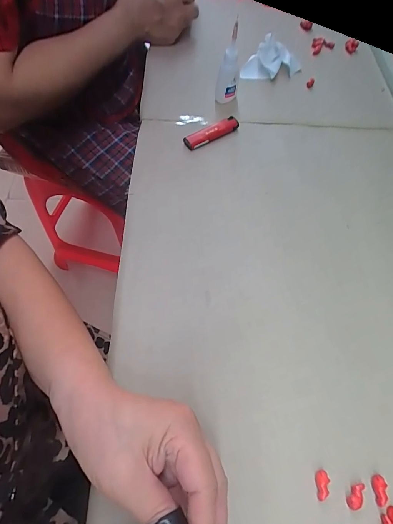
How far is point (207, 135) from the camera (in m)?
0.382
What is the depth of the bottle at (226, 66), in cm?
39.1
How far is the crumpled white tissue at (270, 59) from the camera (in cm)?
44.8
